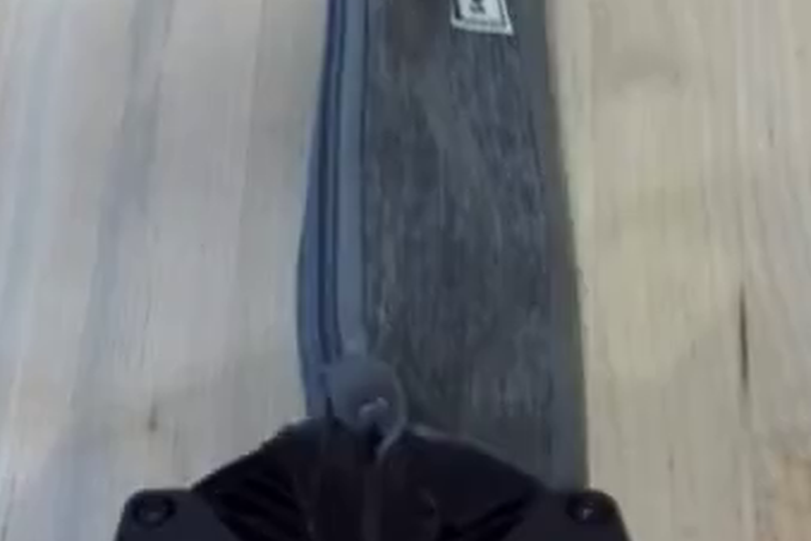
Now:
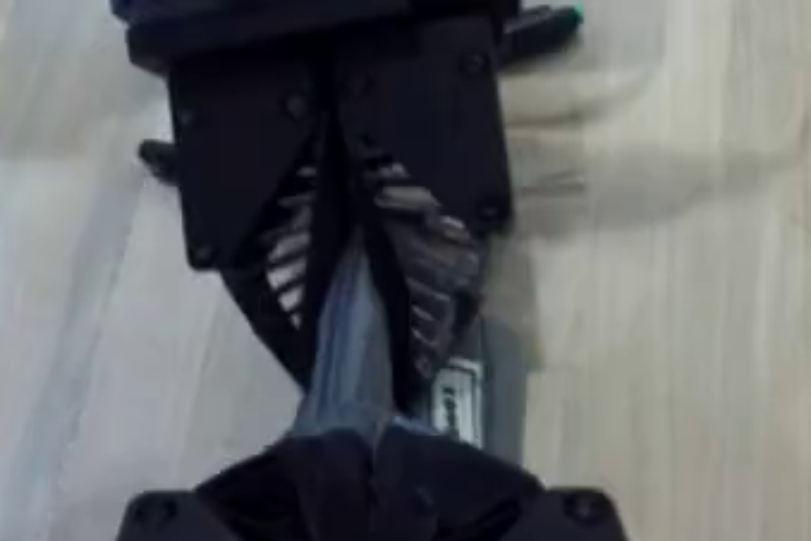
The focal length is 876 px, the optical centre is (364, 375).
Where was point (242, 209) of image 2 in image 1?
out of view
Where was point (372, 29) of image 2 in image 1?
out of view
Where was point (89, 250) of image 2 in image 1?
[144, 12]
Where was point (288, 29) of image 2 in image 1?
out of view
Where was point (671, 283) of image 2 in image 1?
out of view
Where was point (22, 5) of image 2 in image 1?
out of view
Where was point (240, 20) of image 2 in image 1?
out of view
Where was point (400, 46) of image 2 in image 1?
out of view
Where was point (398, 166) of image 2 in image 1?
out of view
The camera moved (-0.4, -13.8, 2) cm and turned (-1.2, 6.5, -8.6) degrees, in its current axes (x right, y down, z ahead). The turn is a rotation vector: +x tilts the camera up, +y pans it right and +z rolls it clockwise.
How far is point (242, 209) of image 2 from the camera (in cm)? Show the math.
Same point in image 1: out of view, so can't triangulate
Estimated depth ≈ 23.2 cm
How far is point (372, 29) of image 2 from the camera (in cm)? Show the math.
Same point in image 1: out of view, so can't triangulate
Estimated depth ≈ 21.6 cm
